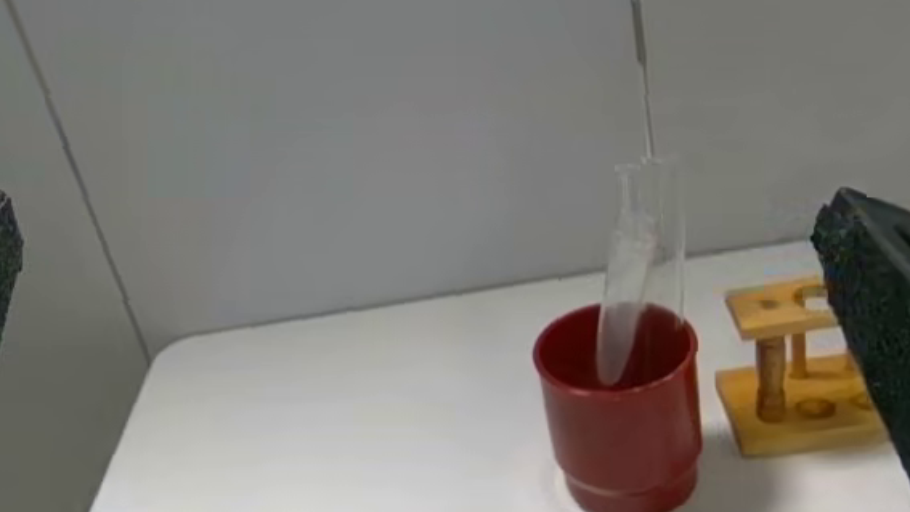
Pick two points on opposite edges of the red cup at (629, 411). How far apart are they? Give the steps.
True size ≈ 7.2 cm
Endpoints: (548, 416), (697, 408)
Size in the image = √((697 − 548)² + (416 − 408)²) = 149 px
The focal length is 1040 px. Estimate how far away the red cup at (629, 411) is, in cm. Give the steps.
Depth = focal length × true size ÷ size in the image = 1040 × 7.2 ÷ 149 = 50.3 cm
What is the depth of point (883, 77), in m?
0.660
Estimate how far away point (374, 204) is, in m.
0.750
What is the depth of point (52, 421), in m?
0.888
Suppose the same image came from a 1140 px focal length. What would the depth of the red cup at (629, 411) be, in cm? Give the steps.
Depth = focal length × true size ÷ size in the image = 1140 × 7.2 ÷ 149 = 55.1 cm
